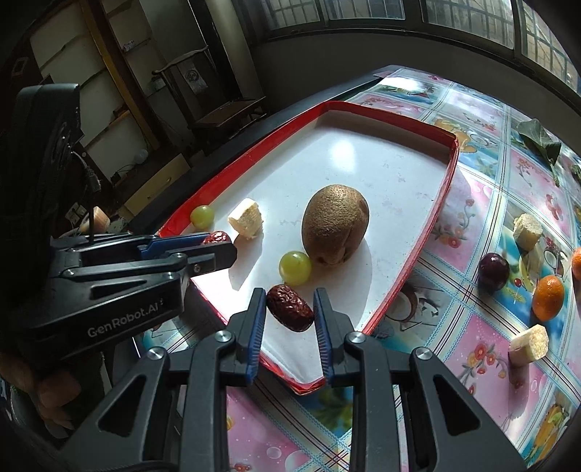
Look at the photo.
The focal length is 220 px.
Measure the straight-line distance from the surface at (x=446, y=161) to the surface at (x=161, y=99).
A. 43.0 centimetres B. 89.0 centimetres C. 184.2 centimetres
C.
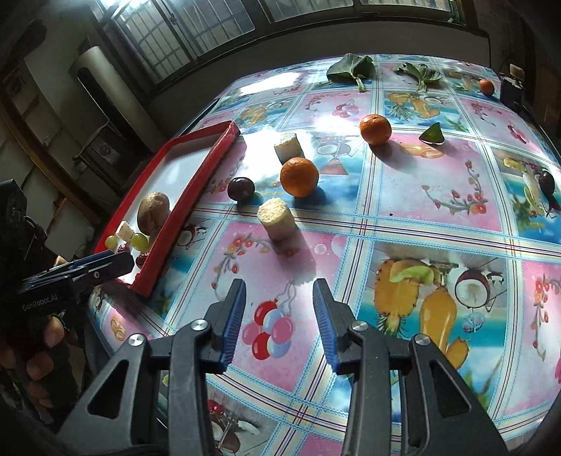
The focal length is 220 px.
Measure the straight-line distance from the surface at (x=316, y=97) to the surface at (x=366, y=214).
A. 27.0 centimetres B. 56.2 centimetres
A.
